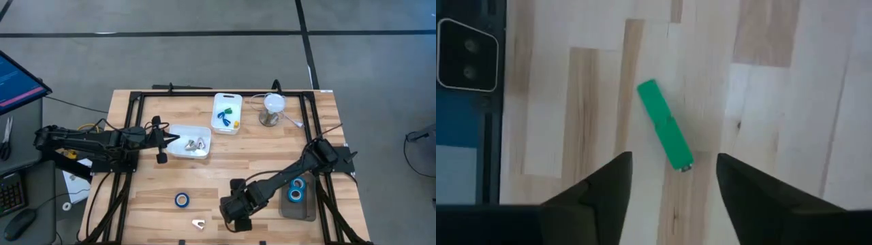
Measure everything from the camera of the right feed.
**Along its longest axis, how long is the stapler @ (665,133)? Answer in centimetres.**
7.7

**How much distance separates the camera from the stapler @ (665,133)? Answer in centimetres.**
17.3

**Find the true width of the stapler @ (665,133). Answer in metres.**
0.017

